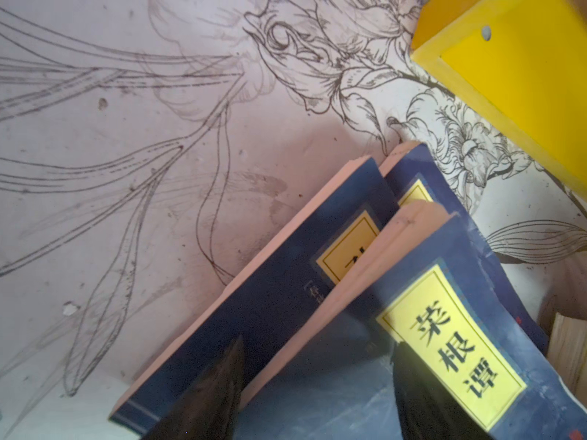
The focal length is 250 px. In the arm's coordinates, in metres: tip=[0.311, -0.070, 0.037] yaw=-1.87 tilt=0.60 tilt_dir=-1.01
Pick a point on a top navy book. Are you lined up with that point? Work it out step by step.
Top navy book: pixel (452, 343)
Going straight down, the gripper lands at: (315, 357)
Offset right in the image ≈ 0.060 m
Offset up in the image ≈ -0.002 m
Image right, in the arm's axes = (cos(yaw), sin(yaw)) = (cos(-1.87), sin(-1.87)) = (-0.295, -0.956)
Image up, in the arm's axes = (-sin(yaw), cos(yaw)) = (0.956, -0.295)
Move = offset right · image right + offset up · image up = 0.060 · (-0.295, -0.956) + (-0.002) · (0.956, -0.295) = (-0.020, -0.057) m
New position = tip + move = (0.311, -0.070) + (-0.020, -0.057) = (0.291, -0.127) m
Length of the move = √((-0.020)² + (-0.057)²) = 0.060 m
Lined up (within 0.02 m)? 0.060 ≥ 0.02, so no
